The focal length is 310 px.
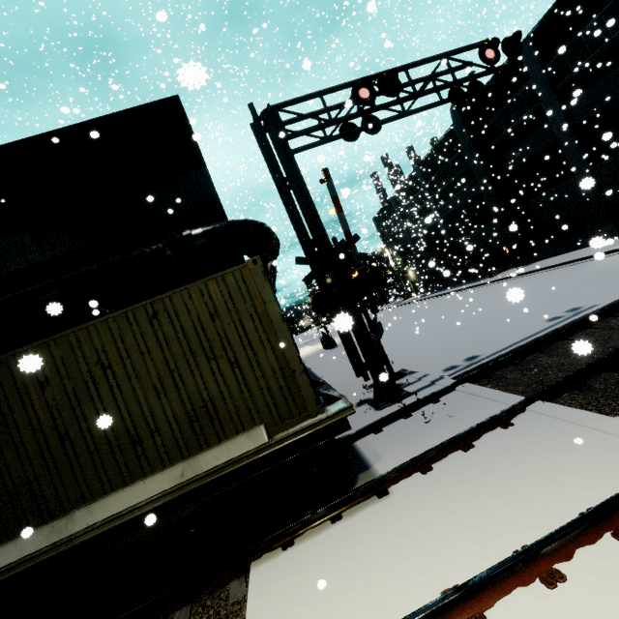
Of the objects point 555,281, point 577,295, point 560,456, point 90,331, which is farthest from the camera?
point 555,281

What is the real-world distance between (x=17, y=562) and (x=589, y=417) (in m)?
7.94

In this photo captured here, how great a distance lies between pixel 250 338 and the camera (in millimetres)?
4816

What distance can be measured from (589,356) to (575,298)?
697 cm

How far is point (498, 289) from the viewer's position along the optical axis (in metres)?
22.1

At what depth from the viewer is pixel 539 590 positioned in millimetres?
2615

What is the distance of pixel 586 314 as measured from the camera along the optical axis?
9.48 m

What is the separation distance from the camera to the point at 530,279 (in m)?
20.8

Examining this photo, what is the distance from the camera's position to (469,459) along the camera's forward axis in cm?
465

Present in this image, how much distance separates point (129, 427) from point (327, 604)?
11.0 ft

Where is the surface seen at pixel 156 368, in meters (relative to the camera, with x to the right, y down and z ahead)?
(-2.28, 0.87, 4.59)

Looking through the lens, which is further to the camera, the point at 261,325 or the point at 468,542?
the point at 261,325

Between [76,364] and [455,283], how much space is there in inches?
1619

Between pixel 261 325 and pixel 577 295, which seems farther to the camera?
pixel 577 295

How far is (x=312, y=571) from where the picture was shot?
3.80 meters

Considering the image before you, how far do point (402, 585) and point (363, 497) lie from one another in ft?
5.28

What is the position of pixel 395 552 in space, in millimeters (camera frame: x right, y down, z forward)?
(986, 2803, 3566)

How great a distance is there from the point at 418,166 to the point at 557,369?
36.1 meters

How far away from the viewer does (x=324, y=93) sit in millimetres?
8734

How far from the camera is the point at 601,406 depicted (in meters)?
4.81

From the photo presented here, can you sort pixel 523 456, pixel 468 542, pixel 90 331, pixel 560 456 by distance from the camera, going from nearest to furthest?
pixel 468 542
pixel 560 456
pixel 523 456
pixel 90 331

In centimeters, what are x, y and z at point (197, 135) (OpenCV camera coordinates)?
(-143, -223, 397)

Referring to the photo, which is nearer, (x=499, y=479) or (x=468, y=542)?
(x=468, y=542)
